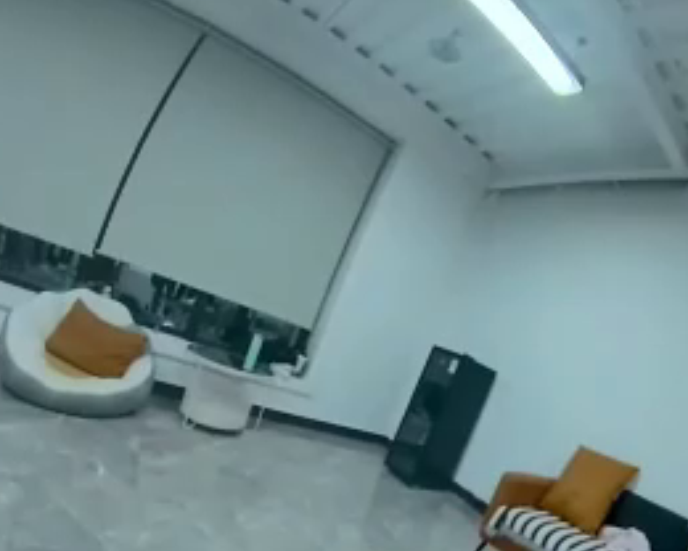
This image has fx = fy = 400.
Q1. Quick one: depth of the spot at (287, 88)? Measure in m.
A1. 3.23 metres

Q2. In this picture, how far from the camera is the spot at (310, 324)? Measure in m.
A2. 3.41 metres

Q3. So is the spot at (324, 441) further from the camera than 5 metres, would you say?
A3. nope

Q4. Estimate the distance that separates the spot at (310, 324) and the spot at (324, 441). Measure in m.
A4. 0.97 metres

